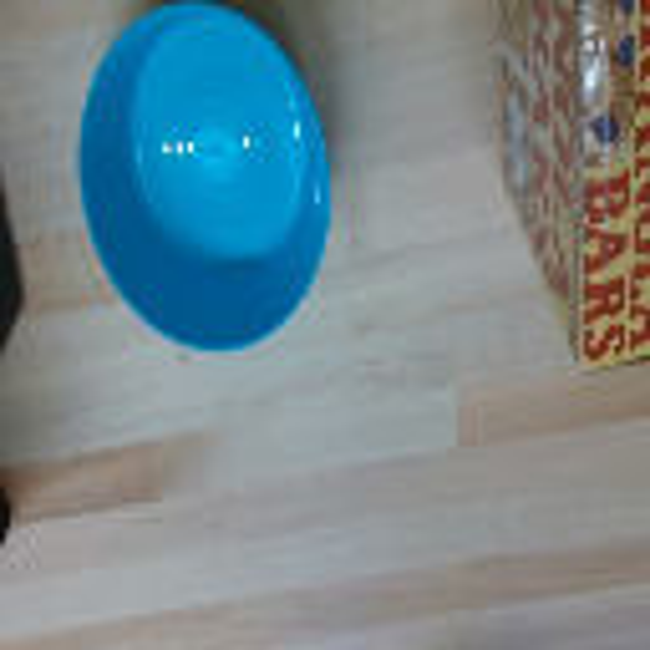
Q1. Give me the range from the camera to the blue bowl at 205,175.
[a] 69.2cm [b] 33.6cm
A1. b

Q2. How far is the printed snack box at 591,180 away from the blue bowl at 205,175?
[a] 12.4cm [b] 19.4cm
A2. b

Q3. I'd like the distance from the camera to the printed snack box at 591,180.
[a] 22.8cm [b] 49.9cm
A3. a

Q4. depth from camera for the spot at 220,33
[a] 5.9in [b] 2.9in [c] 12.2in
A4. c

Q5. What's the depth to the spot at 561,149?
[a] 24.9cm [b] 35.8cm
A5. a

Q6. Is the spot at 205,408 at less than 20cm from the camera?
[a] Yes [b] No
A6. b

